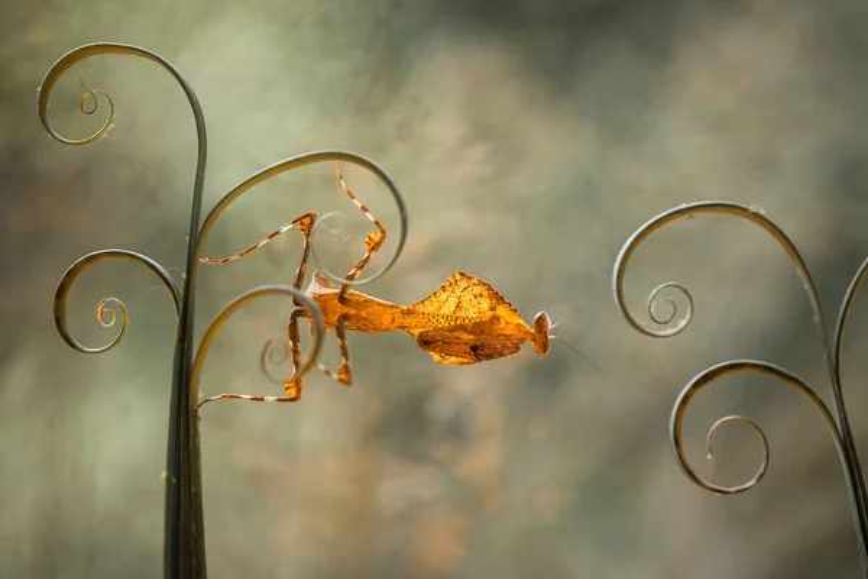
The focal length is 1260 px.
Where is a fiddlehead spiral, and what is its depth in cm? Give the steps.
Position in the image: (300, 164)
Edge pixels: (226, 194), (405, 207)
Size in the image = √((405 - 226)² + (207 - 194)²) = 179 px
Physical size ≈ 2.1 cm
Depth = focal length · physical size / size in the image = 1260 · 2.1 / 179 = 14.8 cm
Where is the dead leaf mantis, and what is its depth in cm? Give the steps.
Position in the image: (427, 322)
Edge pixels: (201, 261), (549, 330)
Size in the image = √((549 - 201)² + (330 - 261)²) = 355 px
Physical size ≈ 4.8 cm
Depth = focal length · physical size / size in the image = 1260 · 4.8 / 355 = 17.0 cm
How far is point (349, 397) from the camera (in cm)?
20.2
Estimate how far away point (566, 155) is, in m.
0.201
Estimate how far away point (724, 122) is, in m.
0.198
